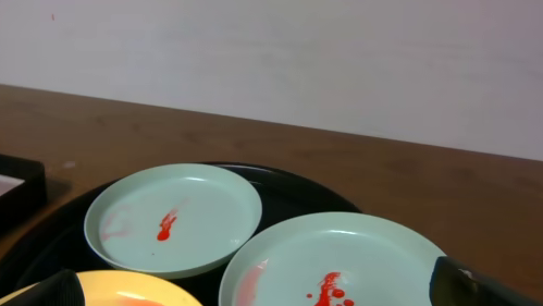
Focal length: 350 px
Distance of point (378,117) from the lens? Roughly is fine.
Looks like 60 centimeters.
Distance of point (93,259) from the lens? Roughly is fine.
Looks like 32 centimeters.
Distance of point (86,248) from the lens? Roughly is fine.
Looks like 33 centimeters.
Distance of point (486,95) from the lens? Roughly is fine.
Looks like 54 centimeters.
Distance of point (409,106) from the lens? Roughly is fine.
Looks like 58 centimeters.
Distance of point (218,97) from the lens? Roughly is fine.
Looks like 67 centimeters.
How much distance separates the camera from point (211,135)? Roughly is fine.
Looks like 60 centimeters.
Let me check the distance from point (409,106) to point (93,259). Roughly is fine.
Roughly 50 centimeters.
